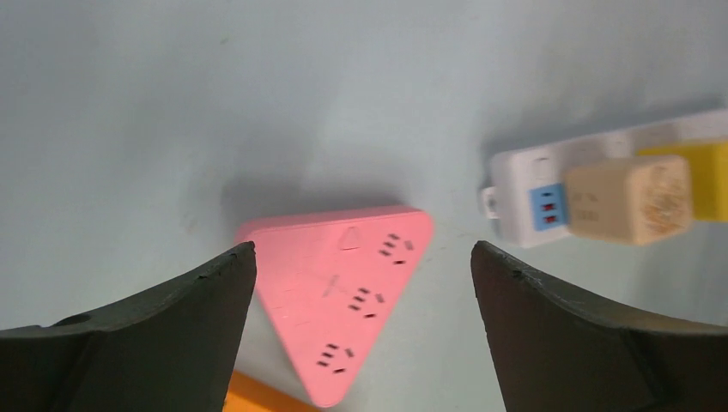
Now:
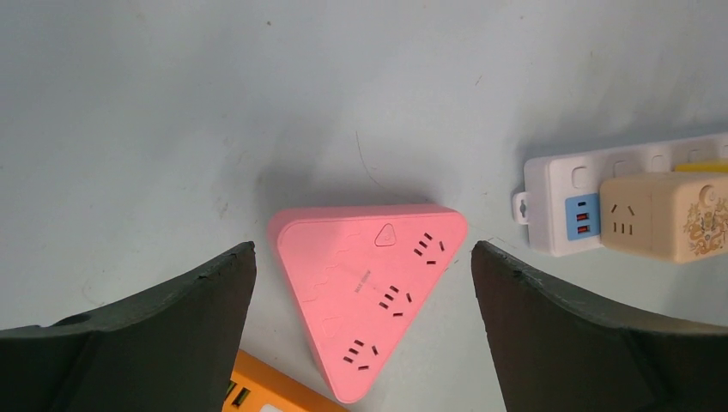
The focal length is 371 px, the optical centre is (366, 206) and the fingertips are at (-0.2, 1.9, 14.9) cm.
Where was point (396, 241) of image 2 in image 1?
[362, 243]
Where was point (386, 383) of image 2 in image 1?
[366, 385]
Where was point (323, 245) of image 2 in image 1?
[288, 252]
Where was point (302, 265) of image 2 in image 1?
[269, 273]
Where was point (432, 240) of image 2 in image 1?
[399, 240]
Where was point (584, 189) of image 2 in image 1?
[547, 179]
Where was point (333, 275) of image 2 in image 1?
[300, 280]
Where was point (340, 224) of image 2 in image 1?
[304, 230]
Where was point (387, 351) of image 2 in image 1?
[363, 353]
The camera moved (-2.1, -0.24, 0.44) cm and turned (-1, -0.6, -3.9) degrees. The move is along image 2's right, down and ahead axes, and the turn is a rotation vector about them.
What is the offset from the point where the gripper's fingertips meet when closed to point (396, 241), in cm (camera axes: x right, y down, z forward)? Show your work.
Match in image 1: (362, 243)
Lens distortion: small
With the camera's turn undone = (362, 243) rotated by (1, 0.6, 3.9) degrees = (364, 236)
Parallax in x = 364 - 396 = -32 px
Pixels from centre = 364 - 366 = -2 px
Depth = (focal length · move right - pixels from centre · move ahead) / parallax = (371 · (-2.1) - (-2) · 0.44) / (-32) = (-779.1 - (-0.88)) / (-32) = -778.22 / (-32) = 24.3 cm
Right of the camera = (x - centre x) · depth / focal length = (396 - 366) · 24.3 / 371 = 2.0 cm
Down from the camera = (y - centre y) · depth / focal length = (241 - 206) · 24.3 / 371 = 2.3 cm
Offset = (right, down, depth) - fingertips = (2.0, 2.3, 24.3) - (-0.2, 1.9, 14.9) = (2.2, 0.4, 9.4) cm
If I closed now, would that point be between the fingertips? no
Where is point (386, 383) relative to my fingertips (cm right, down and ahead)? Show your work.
Match in image 1: (366, 385)
Lens distortion: small
With the camera's turn undone = (366, 385) rotated by (1, 0.6, 3.9) degrees = (358, 377)
Parallax in x = 358 - 386 = -28 px
Pixels from centre = 358 - 366 = -8 px
Depth = (focal length · move right - pixels from centre · move ahead) / parallax = (371 · (-2.1) - (-8) · 0.44) / (-28) = (-779.1 - (-3.52)) / (-28) = -775.58 / (-28) = 27.7 cm
Right of the camera = (x - centre x) · depth / focal length = (386 - 366) · 27.7 / 371 = 1.5 cm
Down from the camera = (y - centre y) · depth / focal length = (383 - 206) · 27.7 / 371 = 13.2 cm
Offset = (right, down, depth) - fingertips = (1.5, 13.2, 27.7) - (-0.2, 1.9, 14.9) = (1.7, 11.3, 12.8) cm
If I closed now, would that point be between the fingertips? no
